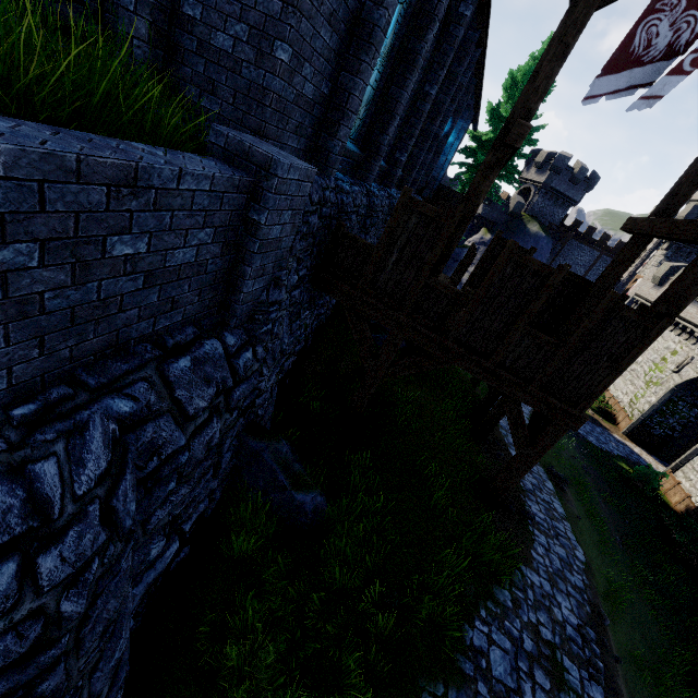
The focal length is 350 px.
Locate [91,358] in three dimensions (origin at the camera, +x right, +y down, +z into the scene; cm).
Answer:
(-231, 8, 312)

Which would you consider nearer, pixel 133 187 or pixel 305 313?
pixel 133 187

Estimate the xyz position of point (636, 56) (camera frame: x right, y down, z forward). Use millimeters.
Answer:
(5597, -5703, 6797)

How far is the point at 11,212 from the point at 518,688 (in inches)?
318

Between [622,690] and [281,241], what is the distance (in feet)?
32.1

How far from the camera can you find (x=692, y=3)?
618 centimetres

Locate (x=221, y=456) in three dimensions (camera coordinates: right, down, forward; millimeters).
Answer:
(-1889, 1597, 5188)

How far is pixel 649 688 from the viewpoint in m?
8.55

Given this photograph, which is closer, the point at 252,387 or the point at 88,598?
the point at 88,598

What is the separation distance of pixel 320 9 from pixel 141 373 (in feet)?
17.5

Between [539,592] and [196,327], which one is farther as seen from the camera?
[539,592]

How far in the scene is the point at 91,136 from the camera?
2.58m

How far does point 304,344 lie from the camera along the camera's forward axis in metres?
8.66

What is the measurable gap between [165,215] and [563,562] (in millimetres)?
10327

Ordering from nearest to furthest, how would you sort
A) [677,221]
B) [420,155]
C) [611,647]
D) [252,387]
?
[252,387], [677,221], [611,647], [420,155]

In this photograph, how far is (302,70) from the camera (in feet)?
16.8

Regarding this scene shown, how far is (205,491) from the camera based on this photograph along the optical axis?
5020 millimetres

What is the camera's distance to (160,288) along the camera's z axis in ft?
11.4

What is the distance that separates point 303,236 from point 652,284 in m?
37.0

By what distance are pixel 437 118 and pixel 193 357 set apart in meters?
13.9

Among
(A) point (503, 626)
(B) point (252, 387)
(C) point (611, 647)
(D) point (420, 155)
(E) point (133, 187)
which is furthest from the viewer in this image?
(D) point (420, 155)

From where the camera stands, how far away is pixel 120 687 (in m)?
3.72

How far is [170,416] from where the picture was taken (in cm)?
369
